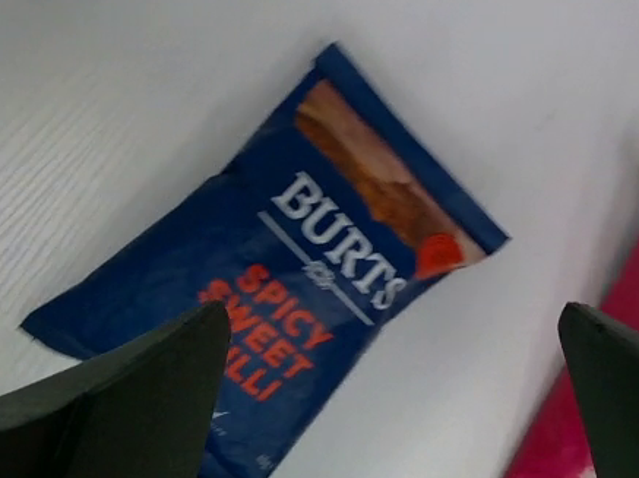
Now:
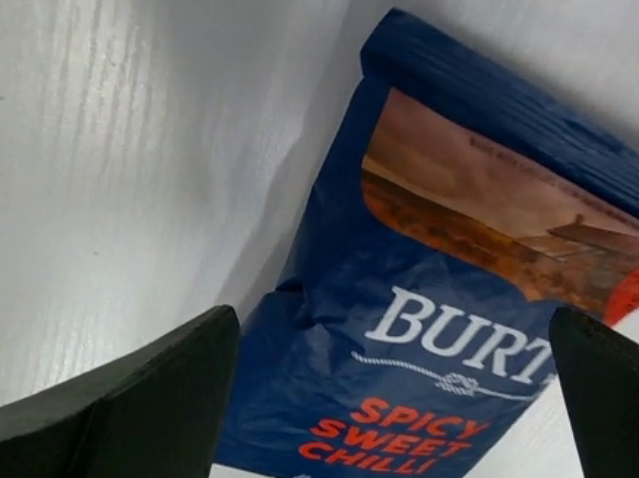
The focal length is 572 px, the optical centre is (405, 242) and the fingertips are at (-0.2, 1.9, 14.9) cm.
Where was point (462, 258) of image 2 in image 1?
[340, 172]
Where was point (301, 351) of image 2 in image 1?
[222, 194]
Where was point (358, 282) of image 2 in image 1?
[278, 161]
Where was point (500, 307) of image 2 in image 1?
[357, 216]
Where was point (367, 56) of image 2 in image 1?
[316, 61]
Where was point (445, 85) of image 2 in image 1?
[350, 90]
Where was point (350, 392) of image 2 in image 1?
[246, 248]
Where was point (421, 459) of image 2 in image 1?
[269, 374]
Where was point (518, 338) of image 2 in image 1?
[365, 246]
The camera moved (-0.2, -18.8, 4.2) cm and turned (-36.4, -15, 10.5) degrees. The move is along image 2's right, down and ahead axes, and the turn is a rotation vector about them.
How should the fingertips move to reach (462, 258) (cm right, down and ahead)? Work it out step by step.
Match in image 1: (340, 172)
Lens distortion: small
Without the rotation = (340, 172) rotated by (36.4, 15, -10.5) degrees = (441, -294)
Shift in y = -294 - 258 = -552 px
Pixels from centre = -294 - 242 = -536 px
Depth = (focal length · move down - pixels from centre · move ahead) / shift = (572 · (-18.8) - (-536) · 4.2) / (-552) = (-10753.6 - (-2251.2)) / (-552) = -8502.4 / (-552) = 15.4 cm
Right of the camera = (x - centre x) · depth / focal length = (462 - 405) · 15.4 / 572 = 1.5 cm
Down from the camera = (y - centre y) · depth / focal length = (258 - 242) · 15.4 / 572 = 0.4 cm
Offset = (right, down, depth) - fingertips = (1.5, 0.4, 15.4) - (-0.2, 1.9, 14.9) = (1.7, -1.5, 0.5) cm
Between the fingers? no
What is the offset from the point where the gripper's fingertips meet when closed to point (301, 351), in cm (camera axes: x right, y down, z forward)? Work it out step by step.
Match in image 1: (222, 194)
Lens distortion: small
Without the rotation = (222, 194) rotated by (36.4, 15, -10.5) degrees = (307, -207)
Shift in y = -207 - 351 = -558 px
Pixels from centre = -207 - 242 = -449 px
Depth = (focal length · move down - pixels from centre · move ahead) / shift = (572 · (-18.8) - (-449) · 4.2) / (-558) = (-10753.6 - (-1885.8)) / (-558) = -8867.8 / (-558) = 15.9 cm
Right of the camera = (x - centre x) · depth / focal length = (301 - 405) · 15.9 / 572 = -2.9 cm
Down from the camera = (y - centre y) · depth / focal length = (351 - 242) · 15.9 / 572 = 3.0 cm
Offset = (right, down, depth) - fingertips = (-2.9, 3.0, 15.9) - (-0.2, 1.9, 14.9) = (-2.7, 1.1, 1.0) cm
Between the fingers? maybe
